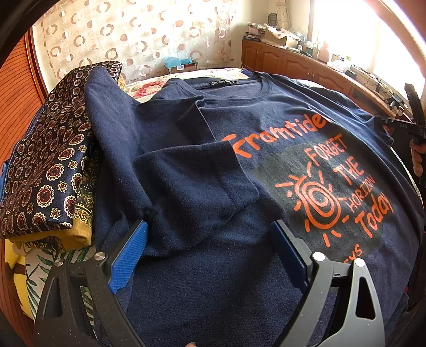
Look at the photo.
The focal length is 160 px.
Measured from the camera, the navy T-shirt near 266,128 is 177 mm away.
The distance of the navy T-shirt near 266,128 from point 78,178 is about 191 mm.
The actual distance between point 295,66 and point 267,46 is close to 416 mm.
